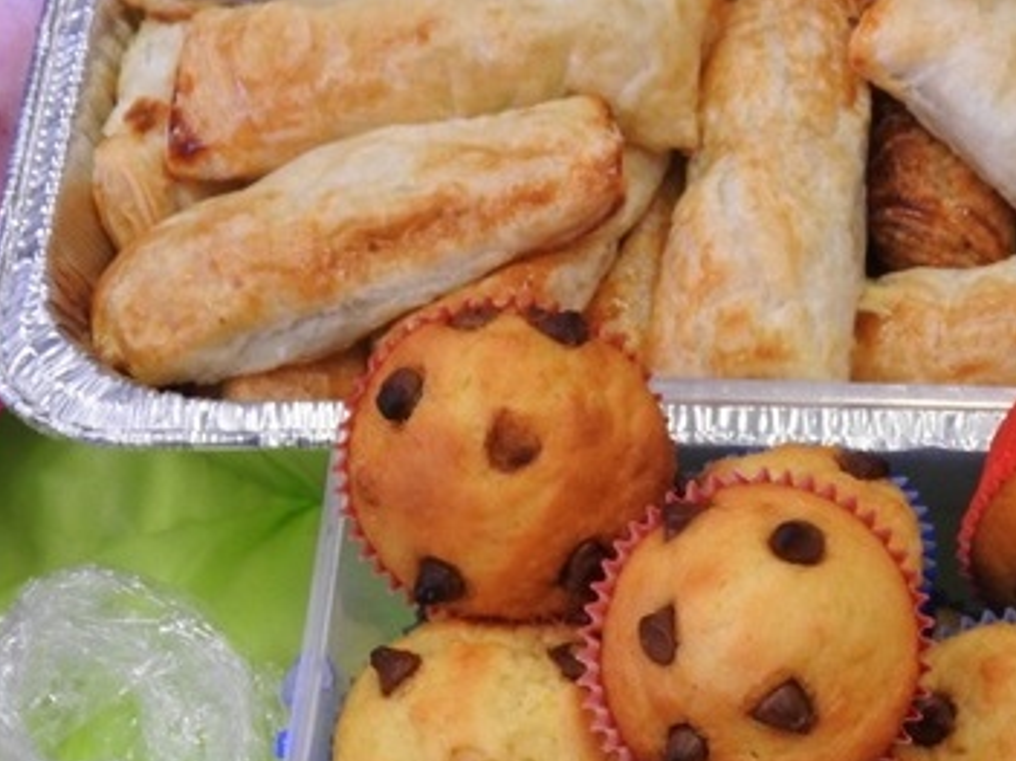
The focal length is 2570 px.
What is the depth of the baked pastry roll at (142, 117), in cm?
68.3
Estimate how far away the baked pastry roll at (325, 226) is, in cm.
62.5
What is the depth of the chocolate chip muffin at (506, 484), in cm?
51.3
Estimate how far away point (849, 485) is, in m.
0.54
